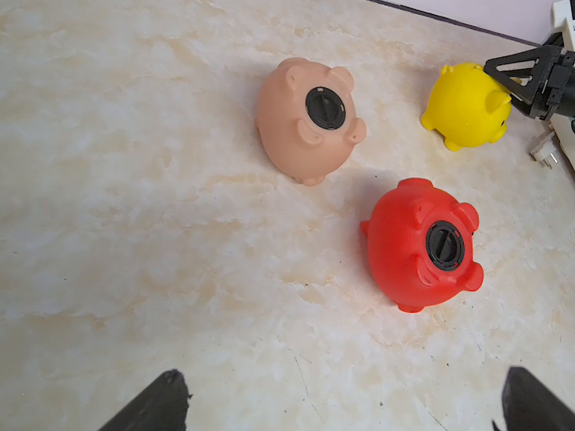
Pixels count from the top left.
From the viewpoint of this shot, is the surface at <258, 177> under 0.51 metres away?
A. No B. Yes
B.
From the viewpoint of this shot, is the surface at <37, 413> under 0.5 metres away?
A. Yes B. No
A.
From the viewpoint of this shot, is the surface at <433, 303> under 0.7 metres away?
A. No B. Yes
B.
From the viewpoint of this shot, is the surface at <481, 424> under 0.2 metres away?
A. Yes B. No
B.
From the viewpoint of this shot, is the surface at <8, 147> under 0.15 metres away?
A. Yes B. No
B.
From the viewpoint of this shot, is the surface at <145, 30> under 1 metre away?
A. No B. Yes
B.
